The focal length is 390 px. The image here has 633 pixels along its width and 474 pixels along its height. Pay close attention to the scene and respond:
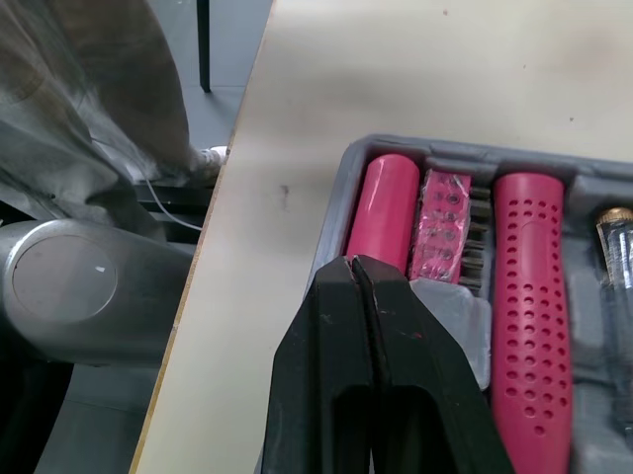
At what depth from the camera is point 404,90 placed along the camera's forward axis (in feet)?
0.625

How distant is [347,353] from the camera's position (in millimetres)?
61

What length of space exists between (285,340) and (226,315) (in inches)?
3.34

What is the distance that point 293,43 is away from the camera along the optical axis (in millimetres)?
221

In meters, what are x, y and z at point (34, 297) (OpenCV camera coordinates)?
(-0.173, 0.037, 0.233)

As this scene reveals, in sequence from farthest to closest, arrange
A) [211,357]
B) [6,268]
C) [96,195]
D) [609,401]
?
1. [96,195]
2. [6,268]
3. [211,357]
4. [609,401]

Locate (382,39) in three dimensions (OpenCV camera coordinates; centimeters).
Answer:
(3.5, -10.8, 21.1)

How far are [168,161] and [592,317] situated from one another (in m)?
0.860

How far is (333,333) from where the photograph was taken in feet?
0.209

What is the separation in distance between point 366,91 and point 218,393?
0.153m

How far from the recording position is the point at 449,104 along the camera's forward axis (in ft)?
0.598

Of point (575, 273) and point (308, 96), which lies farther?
point (308, 96)

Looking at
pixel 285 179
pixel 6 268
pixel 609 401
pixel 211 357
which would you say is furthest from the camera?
pixel 6 268

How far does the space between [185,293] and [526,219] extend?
0.130 m

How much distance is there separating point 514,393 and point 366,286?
0.226ft

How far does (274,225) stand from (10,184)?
25.23 inches

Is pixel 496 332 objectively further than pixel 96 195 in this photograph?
No

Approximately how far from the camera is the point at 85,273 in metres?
0.247

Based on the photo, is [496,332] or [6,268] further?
[6,268]

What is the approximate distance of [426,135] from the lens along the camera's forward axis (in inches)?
6.85

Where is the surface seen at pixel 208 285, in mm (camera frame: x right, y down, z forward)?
(-44, 19, 153)

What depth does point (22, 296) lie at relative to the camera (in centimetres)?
23.0

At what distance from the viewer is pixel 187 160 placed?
892mm
